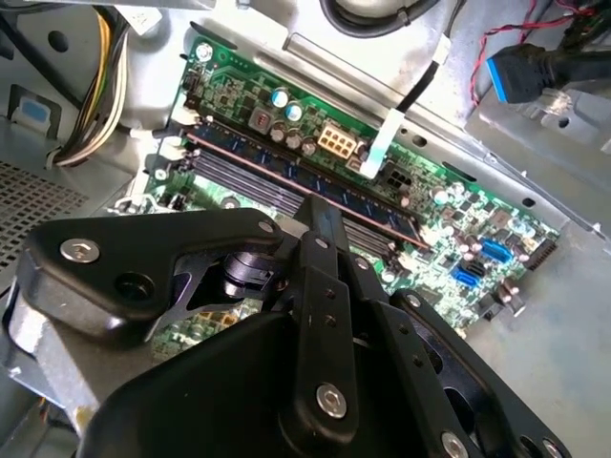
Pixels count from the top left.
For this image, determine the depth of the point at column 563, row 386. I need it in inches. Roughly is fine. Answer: 8in
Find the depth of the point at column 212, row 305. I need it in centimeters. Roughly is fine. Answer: 10cm
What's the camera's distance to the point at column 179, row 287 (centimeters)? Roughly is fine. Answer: 9cm
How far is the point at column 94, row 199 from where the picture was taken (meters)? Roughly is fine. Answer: 0.19m
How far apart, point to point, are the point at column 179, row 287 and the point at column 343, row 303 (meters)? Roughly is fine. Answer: 0.04m
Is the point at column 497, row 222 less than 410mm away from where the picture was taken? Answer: yes
